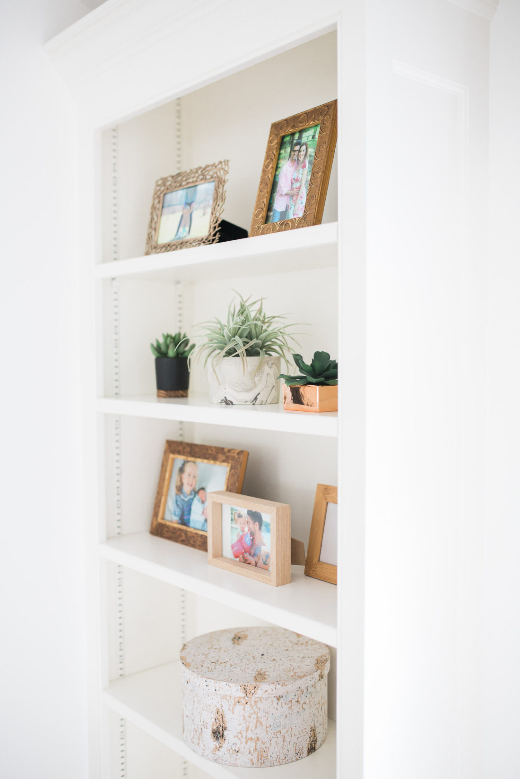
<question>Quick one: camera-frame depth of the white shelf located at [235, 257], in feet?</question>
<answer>4.8 feet</answer>
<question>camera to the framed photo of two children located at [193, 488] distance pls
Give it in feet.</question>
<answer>5.9 feet</answer>
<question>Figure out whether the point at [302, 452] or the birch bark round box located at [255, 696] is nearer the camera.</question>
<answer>the birch bark round box located at [255, 696]</answer>
